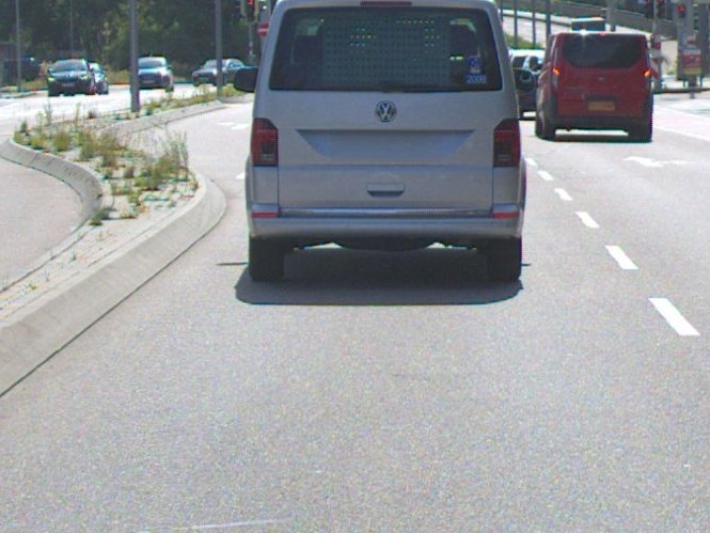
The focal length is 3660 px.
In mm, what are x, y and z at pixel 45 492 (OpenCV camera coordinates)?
(-1089, 791, 12981)

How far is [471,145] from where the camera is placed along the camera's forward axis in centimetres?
2334

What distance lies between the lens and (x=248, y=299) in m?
22.9

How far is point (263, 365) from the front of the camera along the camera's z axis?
1820 cm

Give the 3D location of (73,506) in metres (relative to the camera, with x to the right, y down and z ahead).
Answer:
(-0.97, 0.82, 12.65)

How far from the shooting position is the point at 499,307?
73.1ft

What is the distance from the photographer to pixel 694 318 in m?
21.3

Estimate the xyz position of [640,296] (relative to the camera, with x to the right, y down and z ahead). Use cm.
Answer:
(182, 19, 2335)

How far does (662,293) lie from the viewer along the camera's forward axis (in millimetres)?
23720

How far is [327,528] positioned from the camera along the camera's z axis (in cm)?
1206

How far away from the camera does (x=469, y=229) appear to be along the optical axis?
76.3 ft

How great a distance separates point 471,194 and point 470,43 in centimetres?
98

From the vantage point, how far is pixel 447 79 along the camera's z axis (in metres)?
23.4
